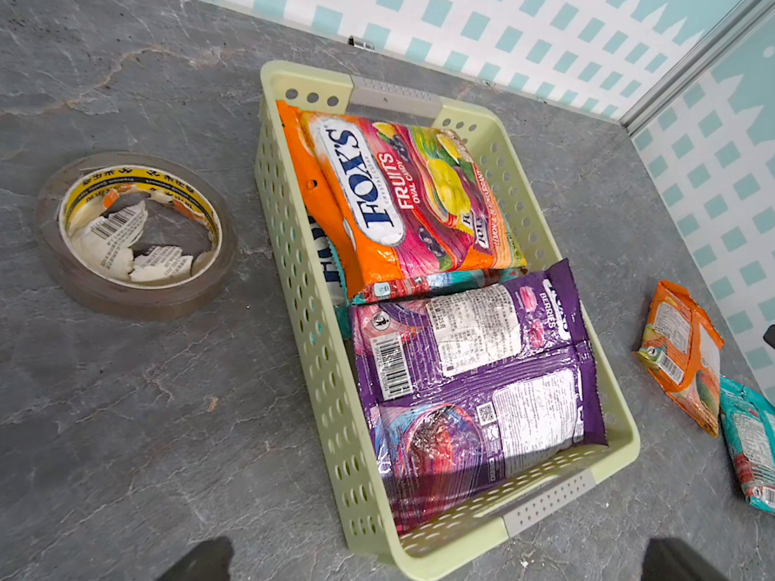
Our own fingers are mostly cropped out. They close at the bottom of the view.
To get the tape roll at (89,176) straight ahead of the gripper, up or down in its camera view? Up.
For alignment with the tape roll at (89,176), would you move the gripper left or right? Left.
left or right to line up w/ the basket at (475,526)? Right.
